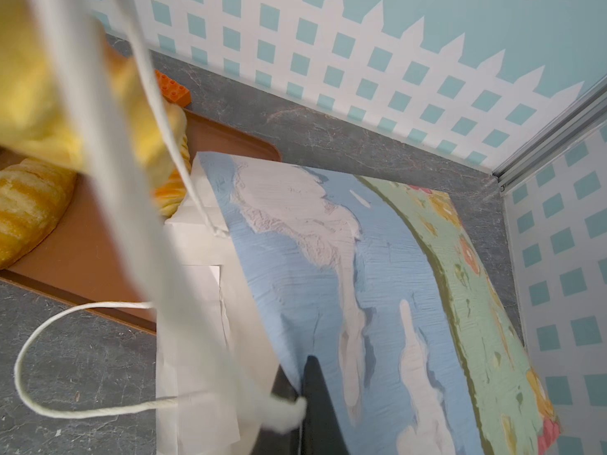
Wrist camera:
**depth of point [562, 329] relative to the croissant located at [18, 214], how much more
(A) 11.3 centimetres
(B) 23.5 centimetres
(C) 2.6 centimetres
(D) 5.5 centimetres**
A

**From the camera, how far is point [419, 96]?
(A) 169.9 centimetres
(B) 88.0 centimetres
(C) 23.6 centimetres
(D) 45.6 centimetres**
D

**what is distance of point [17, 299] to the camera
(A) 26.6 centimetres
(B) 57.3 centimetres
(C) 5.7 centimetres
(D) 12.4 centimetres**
A

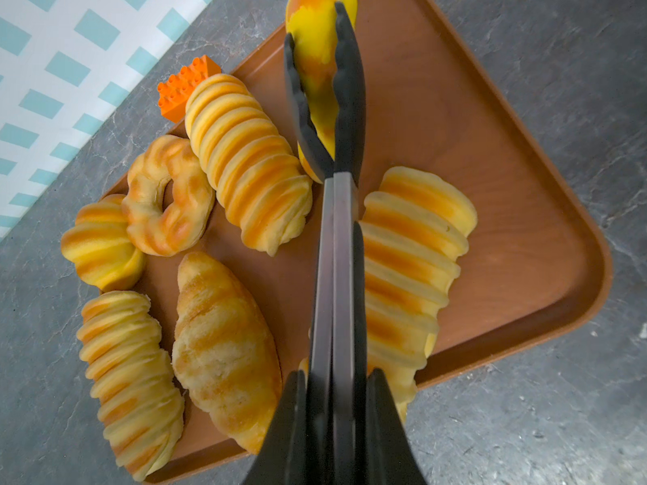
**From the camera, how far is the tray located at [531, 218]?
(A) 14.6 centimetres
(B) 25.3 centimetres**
A

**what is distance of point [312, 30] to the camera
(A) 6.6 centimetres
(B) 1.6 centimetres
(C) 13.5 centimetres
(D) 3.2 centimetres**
C

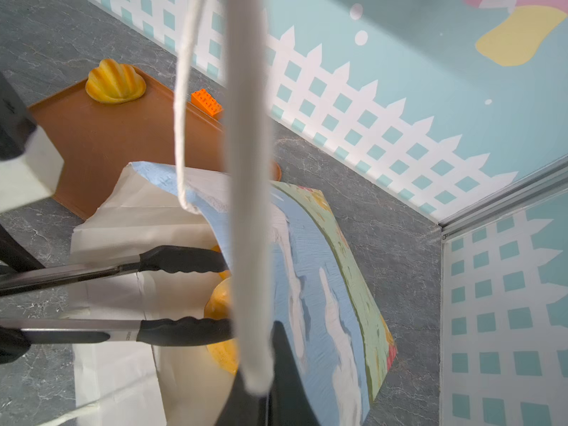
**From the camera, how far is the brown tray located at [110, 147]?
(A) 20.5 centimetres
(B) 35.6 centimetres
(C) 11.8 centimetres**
B

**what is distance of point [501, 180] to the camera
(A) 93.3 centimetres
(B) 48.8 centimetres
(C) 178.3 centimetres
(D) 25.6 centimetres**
B

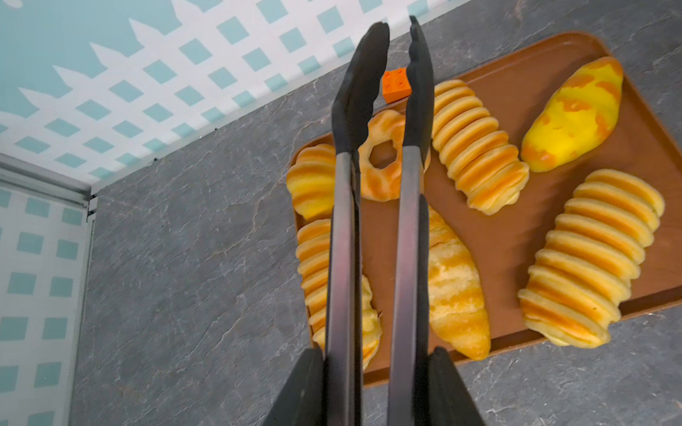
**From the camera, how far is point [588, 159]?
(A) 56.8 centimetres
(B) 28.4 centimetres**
B

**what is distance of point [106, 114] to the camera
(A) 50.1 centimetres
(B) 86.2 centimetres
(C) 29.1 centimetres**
A

